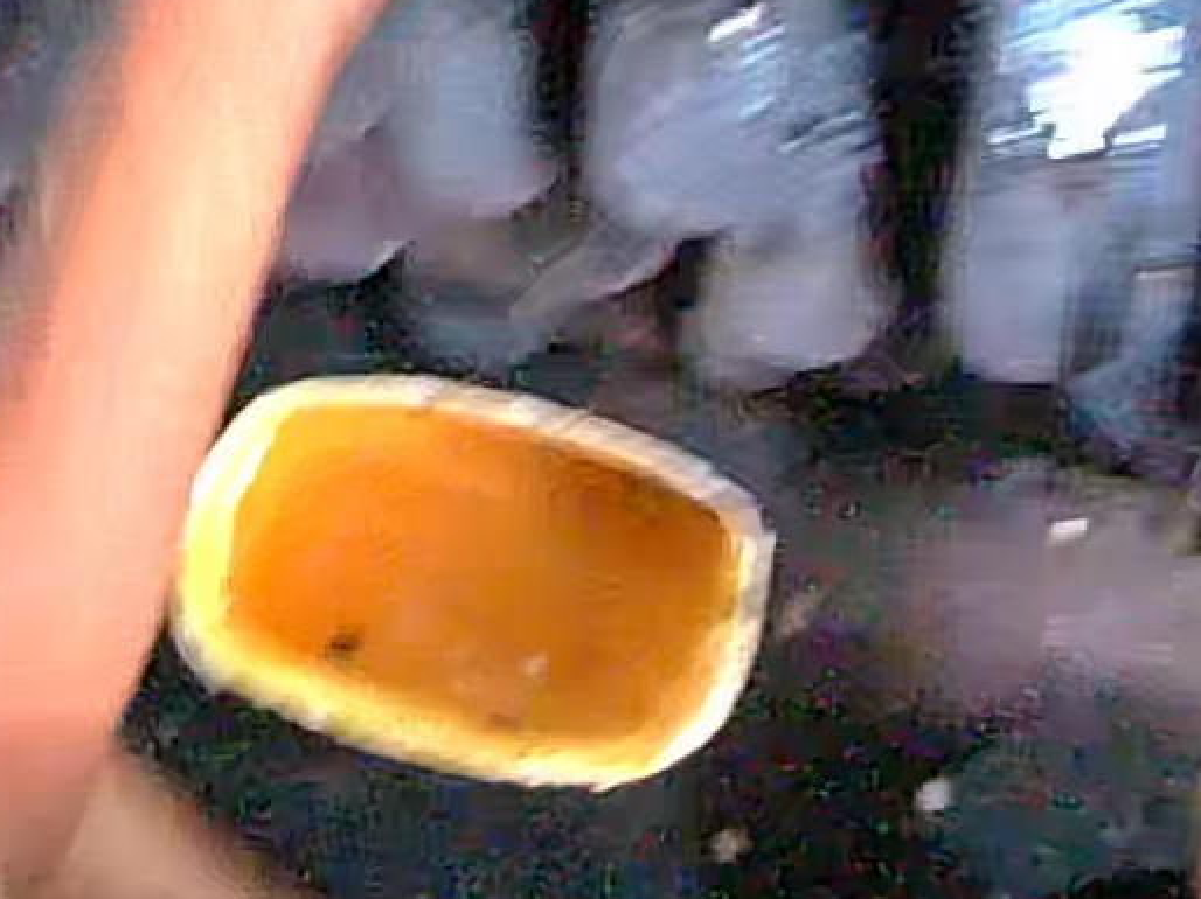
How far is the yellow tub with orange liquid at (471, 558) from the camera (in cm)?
49.1
